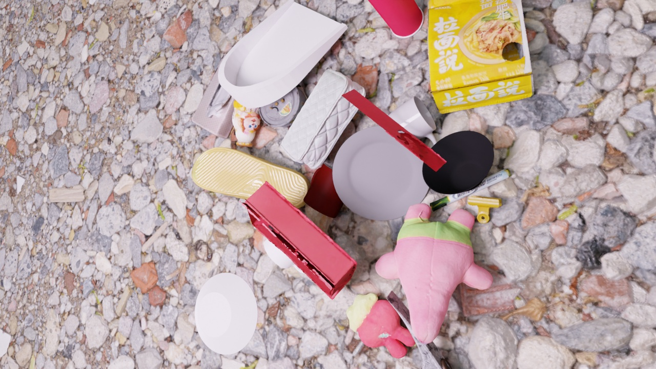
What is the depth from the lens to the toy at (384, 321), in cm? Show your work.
Edges: (354, 298), (405, 355)
Physical size parallel to the image plane ≈ 13.7 cm
Size in the image = sqrt((405 - 354)^2 + (355 - 298)^2) = 76 px
Focal length ≈ 470 px
Distance from the camera = focal length * physical size / size in the image = 470 * 13.7 / 76 = 84.7 cm
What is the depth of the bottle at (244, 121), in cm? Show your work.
Edges: (246, 107), (241, 146)
Physical size parallel to the image plane ≈ 8.7 cm
Size in the image = sqrt((246 - 241)^2 + (146 - 107)^2) = 39 px
Distance from the camera = focal length * physical size / size in the image = 470 * 8.7 / 39 = 104.8 cm
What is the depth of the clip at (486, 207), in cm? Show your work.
Edges: (467, 203), (502, 203)
Physical size parallel to the image plane ≈ 5.9 cm
Size in the image = 502 - 467 = 35 px
Distance from the camera = focal length * physical size / size in the image = 470 * 5.9 / 35 = 79.2 cm
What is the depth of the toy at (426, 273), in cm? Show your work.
Edges: (418, 204), (429, 342)
Physical size parallel to the image plane ≈ 22.7 cm
Size in the image = sqrt((429 - 418)^2 + (342 - 204)^2) = 138 px
Distance from the camera = focal length * physical size / size in the image = 470 * 22.7 / 138 = 77.3 cm
